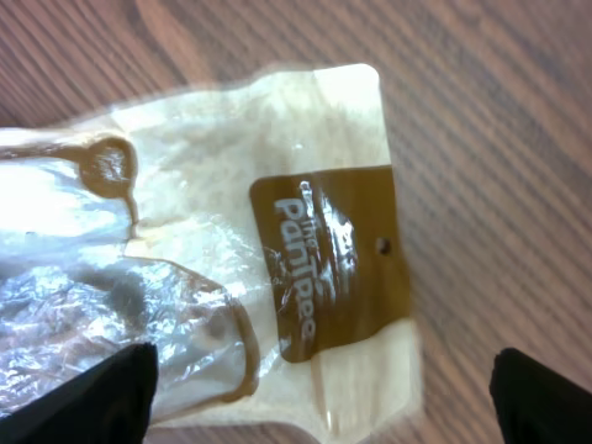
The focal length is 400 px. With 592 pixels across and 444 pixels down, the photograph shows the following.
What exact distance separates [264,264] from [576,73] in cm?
16.5

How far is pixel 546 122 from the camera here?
173 mm

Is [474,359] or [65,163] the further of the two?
[474,359]

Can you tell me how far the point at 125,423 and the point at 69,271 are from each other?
0.293ft

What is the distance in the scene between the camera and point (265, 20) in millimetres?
166

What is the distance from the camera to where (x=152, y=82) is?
167 millimetres

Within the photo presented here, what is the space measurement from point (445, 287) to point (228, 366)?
101 mm

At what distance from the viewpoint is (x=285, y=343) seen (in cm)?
16.8

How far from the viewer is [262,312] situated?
0.16 metres

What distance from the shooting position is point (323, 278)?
0.548 feet

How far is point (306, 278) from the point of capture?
0.543 feet

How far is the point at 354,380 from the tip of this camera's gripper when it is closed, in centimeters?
9.6

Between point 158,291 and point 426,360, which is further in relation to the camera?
point 426,360

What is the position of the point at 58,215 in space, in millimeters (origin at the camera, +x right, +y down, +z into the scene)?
(-90, -3, 159)

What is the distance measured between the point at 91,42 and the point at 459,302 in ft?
0.63

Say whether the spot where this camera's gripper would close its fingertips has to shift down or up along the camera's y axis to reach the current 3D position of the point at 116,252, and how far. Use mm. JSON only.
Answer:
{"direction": "up", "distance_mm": 23}

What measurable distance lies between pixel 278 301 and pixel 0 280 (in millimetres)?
103

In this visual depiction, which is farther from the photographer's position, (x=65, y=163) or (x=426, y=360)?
(x=426, y=360)

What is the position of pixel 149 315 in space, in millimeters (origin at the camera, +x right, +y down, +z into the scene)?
(-55, 36, 157)

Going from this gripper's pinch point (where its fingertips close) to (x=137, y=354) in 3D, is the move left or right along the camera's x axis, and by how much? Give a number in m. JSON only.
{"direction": "left", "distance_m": 0.042}

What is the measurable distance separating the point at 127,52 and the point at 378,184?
11.6 centimetres

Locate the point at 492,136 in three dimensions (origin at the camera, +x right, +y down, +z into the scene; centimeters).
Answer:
(8.9, -3.9, 17.3)

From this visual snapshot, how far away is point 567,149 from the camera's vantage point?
0.573 feet

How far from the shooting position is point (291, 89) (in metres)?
0.17

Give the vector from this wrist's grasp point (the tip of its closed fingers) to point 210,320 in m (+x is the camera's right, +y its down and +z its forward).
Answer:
(-0.040, 0.004, 0.065)
